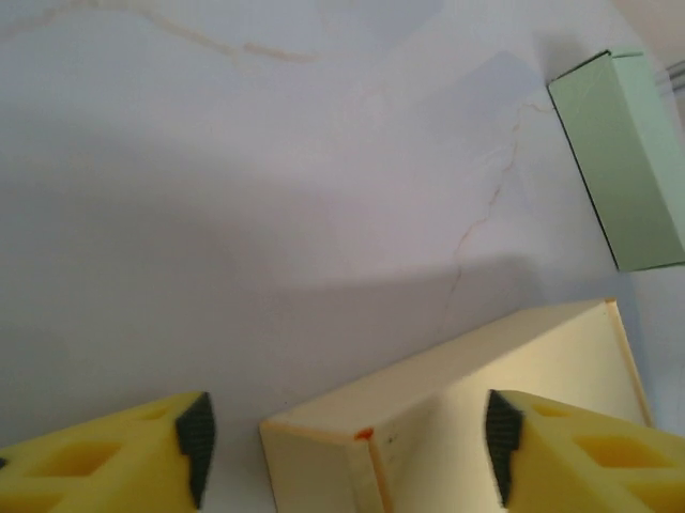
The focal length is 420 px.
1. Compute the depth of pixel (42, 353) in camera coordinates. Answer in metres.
Its depth is about 0.087 metres.
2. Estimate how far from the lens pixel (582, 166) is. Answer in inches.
Somewhere near 11.8 inches.
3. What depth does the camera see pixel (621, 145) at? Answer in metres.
Looks like 0.279 metres.
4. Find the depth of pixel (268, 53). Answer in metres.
Depth: 0.143 metres.
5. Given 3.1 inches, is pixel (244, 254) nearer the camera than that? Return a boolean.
False
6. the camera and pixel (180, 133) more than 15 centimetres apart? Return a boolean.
False
